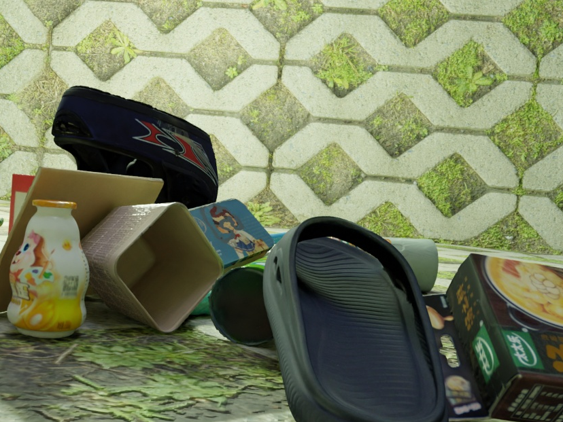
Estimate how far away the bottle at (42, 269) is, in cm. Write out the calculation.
Endpoints: (54, 200), (45, 338)
True span ≈ 11.1 cm
Span in pixels = √((54 − 45)² + (338 − 200)²) = 138 px
Focal length ≈ 620 px
Distance = focal length × true span ÷ span in pixels = 620 × 11.1 ÷ 138 = 49.9 cm
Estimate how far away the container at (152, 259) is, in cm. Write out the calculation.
Endpoints: (103, 217), (194, 308)
True span ≈ 12.1 cm
Span in pixels = √((194 − 103)² + (308 − 217)²) = 129 px
Distance = focal length × true span ÷ span in pixels = 620 × 12.1 ÷ 129 = 58.2 cm
